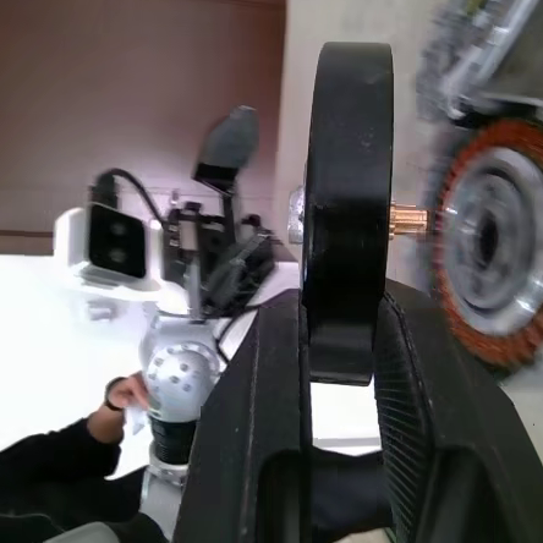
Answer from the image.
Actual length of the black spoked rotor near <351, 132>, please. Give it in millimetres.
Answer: About 69 mm.
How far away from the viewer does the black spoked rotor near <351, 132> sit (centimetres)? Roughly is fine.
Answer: Close to 9 cm.
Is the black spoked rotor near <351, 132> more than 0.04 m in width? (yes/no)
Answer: no
